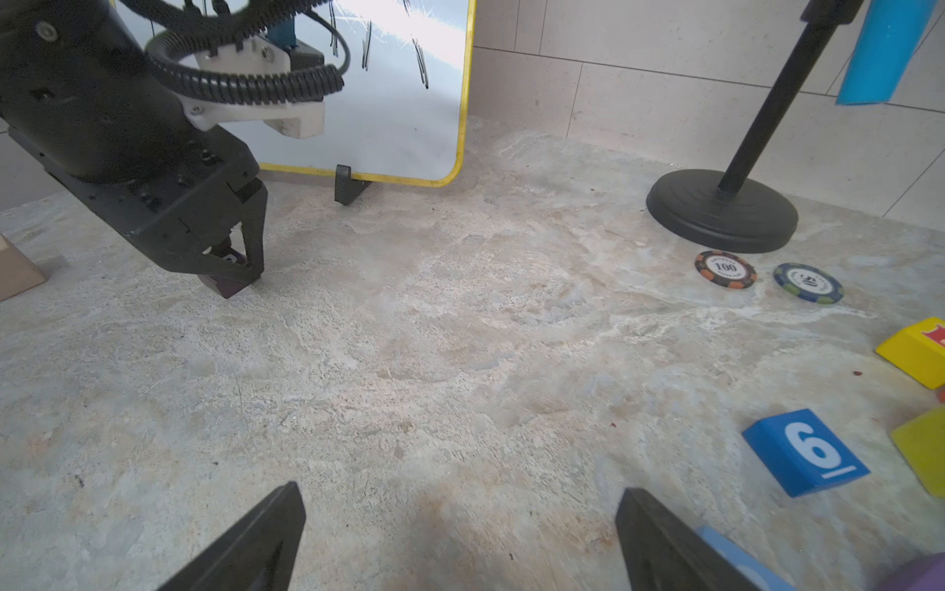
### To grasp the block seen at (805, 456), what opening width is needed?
3.3 centimeters

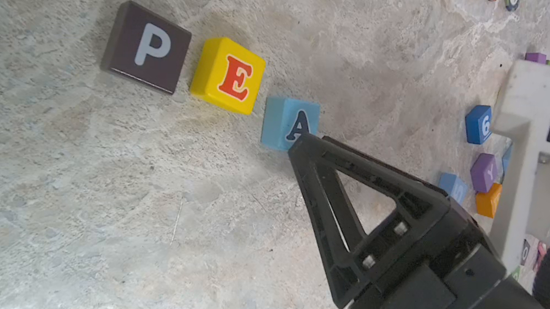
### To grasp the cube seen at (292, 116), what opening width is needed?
3.3 centimeters

